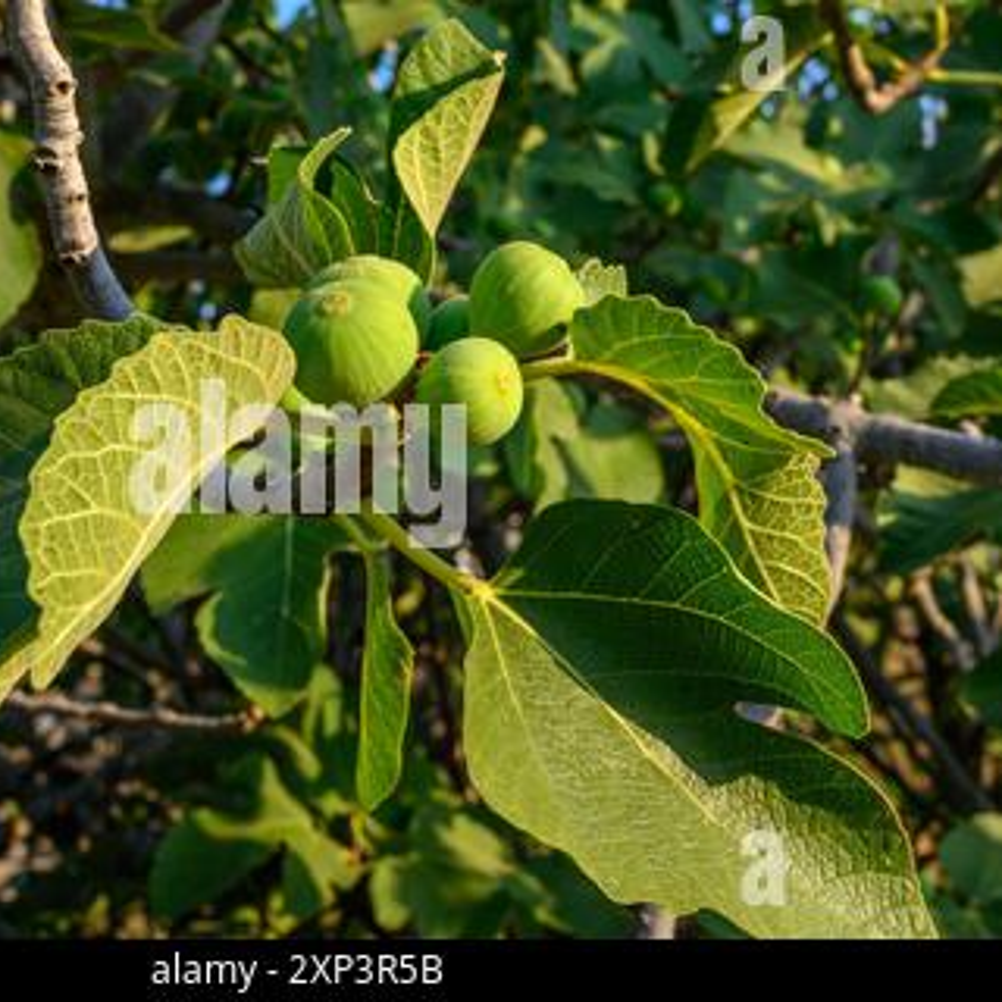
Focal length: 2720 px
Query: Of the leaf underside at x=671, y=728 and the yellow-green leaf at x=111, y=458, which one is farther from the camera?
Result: the leaf underside
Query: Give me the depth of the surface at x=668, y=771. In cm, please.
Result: 78.3 centimeters
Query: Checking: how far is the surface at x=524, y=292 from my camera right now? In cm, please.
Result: 77.7 centimeters
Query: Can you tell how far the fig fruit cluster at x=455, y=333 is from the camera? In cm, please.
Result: 80.6 centimeters
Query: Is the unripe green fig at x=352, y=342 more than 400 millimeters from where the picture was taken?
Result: yes
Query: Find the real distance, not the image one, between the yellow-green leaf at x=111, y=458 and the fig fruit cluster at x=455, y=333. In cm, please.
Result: 16.0 centimeters
